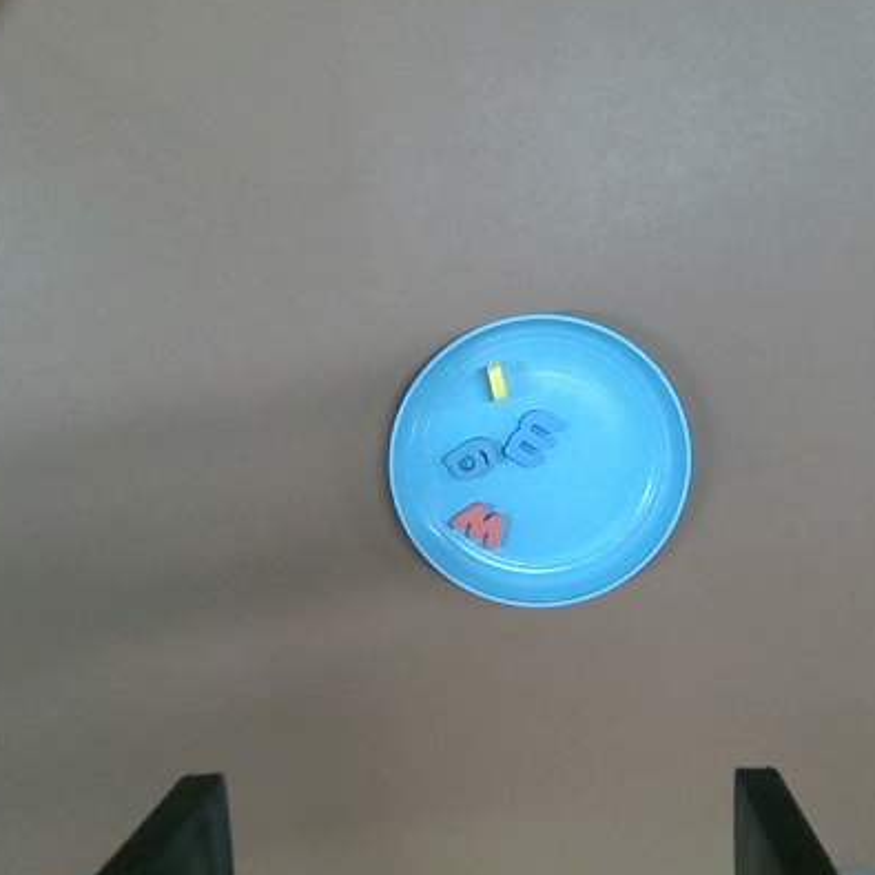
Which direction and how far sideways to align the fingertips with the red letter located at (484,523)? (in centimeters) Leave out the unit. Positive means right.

-2.4

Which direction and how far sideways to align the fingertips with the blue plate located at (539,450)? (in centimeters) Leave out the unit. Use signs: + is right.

1.4

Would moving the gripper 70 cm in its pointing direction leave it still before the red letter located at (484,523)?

no

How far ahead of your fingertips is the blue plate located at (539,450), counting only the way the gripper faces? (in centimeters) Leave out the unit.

42.1

